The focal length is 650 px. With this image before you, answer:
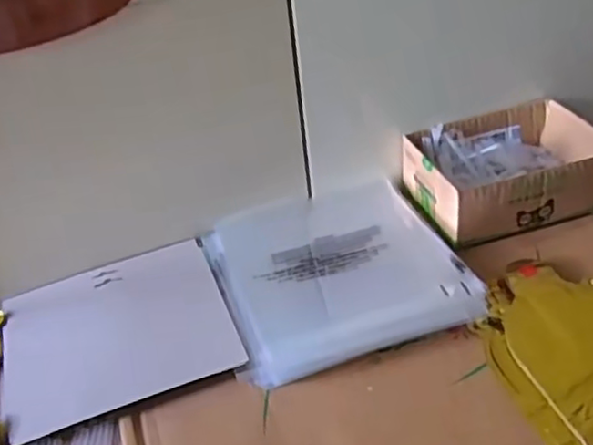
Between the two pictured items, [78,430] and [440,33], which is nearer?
[78,430]

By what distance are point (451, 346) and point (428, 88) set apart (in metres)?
0.35

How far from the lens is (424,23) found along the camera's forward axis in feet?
2.47

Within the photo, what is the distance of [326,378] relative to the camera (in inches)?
21.68

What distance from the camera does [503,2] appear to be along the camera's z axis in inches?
28.77

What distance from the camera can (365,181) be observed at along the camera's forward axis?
29.36 inches

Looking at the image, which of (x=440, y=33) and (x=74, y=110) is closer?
(x=74, y=110)

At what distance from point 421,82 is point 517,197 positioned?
0.707ft

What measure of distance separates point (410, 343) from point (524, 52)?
1.273ft

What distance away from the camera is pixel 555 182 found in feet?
2.10

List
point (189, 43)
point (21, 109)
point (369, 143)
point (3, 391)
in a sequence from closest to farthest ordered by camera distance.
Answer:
point (3, 391), point (21, 109), point (189, 43), point (369, 143)

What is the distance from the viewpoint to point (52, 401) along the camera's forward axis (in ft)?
1.81

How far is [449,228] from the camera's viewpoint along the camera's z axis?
2.119ft

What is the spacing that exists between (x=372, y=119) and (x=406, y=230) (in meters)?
0.19

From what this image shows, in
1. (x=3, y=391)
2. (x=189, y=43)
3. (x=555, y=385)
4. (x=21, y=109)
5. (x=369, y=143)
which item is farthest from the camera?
(x=369, y=143)

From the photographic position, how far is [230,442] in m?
0.51

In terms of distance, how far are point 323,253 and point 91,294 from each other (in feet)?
0.77

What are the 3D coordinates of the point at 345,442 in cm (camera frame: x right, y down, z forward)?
(3.7, 16.7, 49.4)

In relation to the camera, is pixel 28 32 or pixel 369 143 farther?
pixel 369 143

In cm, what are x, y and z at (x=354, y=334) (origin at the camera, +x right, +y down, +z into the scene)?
(5.2, 9.9, 57.4)

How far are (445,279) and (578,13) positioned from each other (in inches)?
14.24

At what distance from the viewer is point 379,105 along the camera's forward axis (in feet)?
2.59

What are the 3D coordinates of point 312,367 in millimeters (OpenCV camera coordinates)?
(14, 125, 558)
